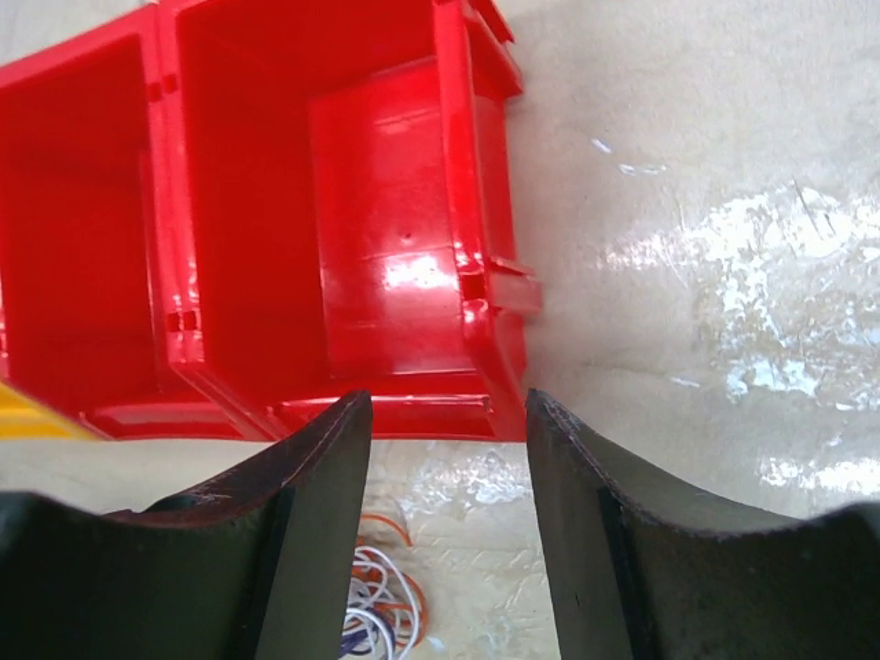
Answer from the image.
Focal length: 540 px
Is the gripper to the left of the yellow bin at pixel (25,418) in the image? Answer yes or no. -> no
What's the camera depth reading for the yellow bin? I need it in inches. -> roughly 11.9 in
